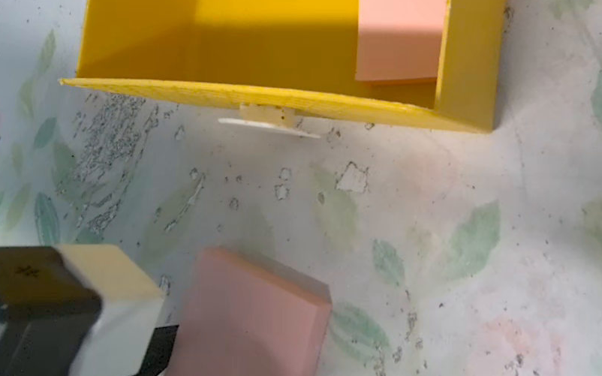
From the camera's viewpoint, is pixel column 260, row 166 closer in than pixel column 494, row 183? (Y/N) N
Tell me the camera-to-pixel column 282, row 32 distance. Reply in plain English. Around 262 mm.
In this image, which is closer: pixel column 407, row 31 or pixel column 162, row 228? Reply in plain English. Pixel column 407, row 31, I think.
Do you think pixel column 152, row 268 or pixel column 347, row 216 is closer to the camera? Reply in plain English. The closer one is pixel column 347, row 216.
